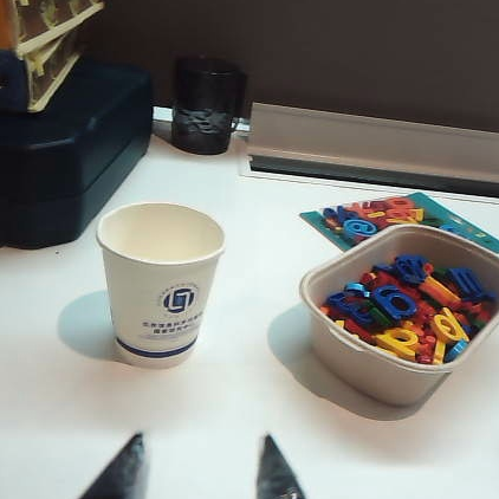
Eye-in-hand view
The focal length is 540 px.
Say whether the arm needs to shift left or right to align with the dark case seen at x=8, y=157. left
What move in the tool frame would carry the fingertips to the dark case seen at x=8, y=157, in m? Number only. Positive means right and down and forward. -0.170, 0.056, 0.301
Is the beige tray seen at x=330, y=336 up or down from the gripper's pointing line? down
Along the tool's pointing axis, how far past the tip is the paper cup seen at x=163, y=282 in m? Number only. 0.181
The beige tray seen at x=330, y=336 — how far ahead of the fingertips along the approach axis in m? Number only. 0.196
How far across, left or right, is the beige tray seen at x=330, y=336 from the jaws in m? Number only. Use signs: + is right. 0.054
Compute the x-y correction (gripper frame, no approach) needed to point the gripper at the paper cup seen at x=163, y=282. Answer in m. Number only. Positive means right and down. -0.042, 0.082
